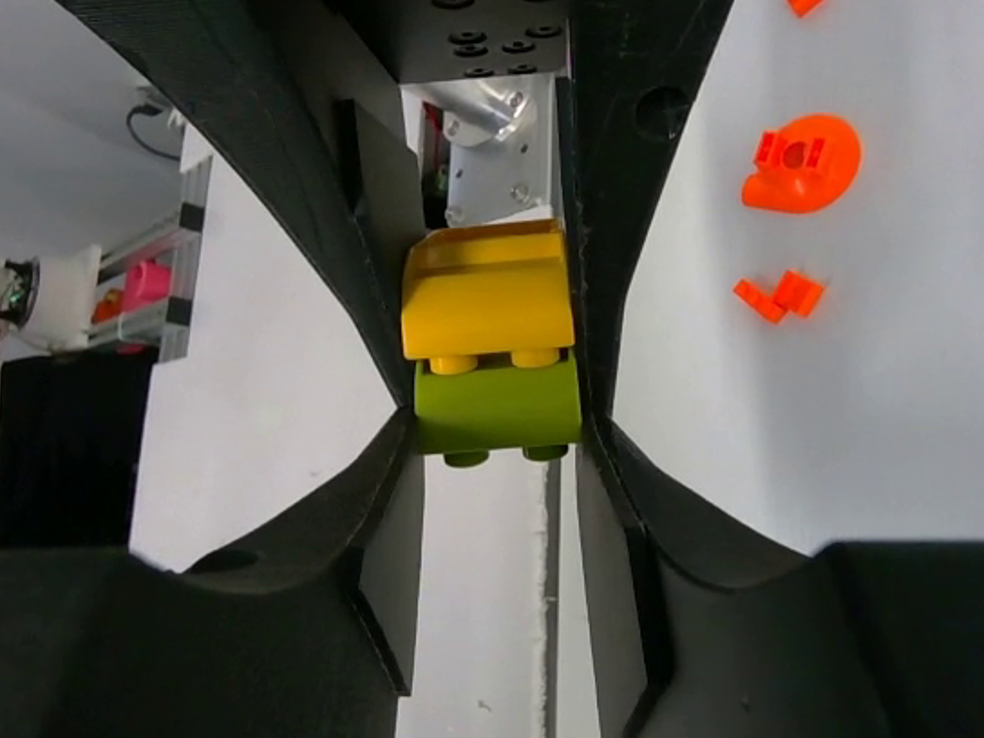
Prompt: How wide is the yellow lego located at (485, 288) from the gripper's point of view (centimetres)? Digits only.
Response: 3.0

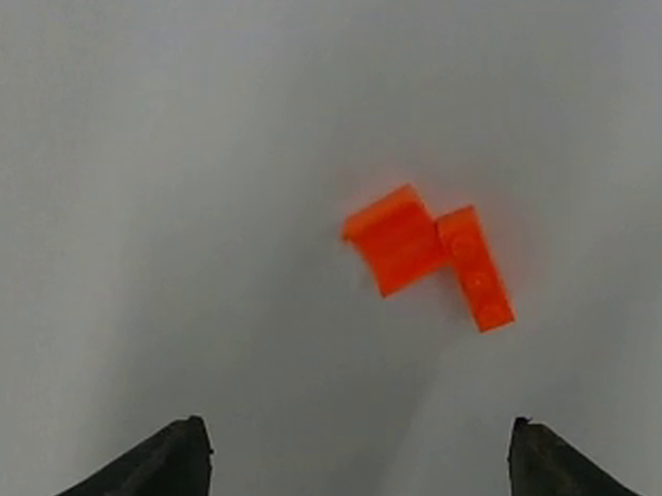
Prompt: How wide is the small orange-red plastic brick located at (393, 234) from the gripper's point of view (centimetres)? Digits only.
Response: 1.5

